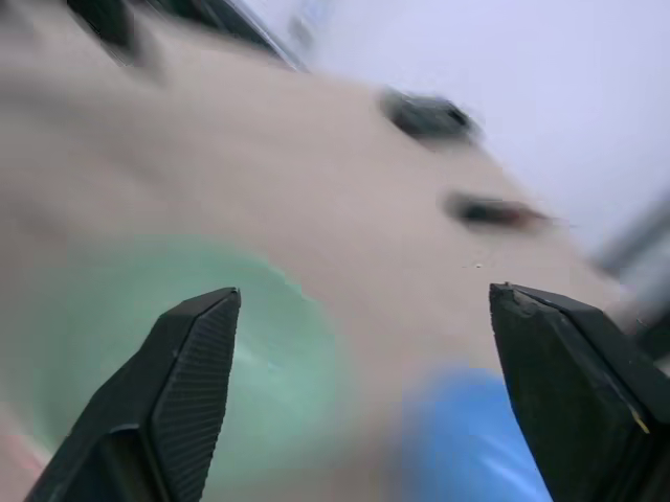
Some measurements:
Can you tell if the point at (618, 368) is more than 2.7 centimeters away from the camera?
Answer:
Yes
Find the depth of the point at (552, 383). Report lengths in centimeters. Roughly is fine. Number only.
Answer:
7
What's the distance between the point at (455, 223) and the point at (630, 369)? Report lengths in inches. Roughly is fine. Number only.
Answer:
19
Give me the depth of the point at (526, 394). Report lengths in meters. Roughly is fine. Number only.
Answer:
0.08
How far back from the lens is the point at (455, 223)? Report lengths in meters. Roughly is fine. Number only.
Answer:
0.52
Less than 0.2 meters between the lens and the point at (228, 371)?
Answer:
Yes
